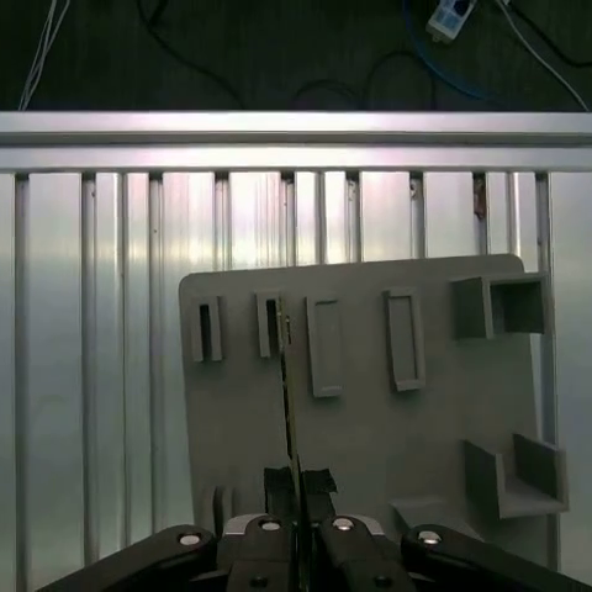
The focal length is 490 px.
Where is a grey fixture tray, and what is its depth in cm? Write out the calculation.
Position in the image: (411, 375)
Opposite edges: (189, 427), (535, 407)
Size in pixels = sqrt((535 - 189)^2 + (427 - 407)^2) = 347 px
Physical size: about 20.6 cm
Depth = focal length * physical size / size in pixels = 490 * 20.6 / 347 = 29.1 cm
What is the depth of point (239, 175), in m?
0.295
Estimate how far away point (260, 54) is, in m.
1.134
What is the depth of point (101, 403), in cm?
28.9
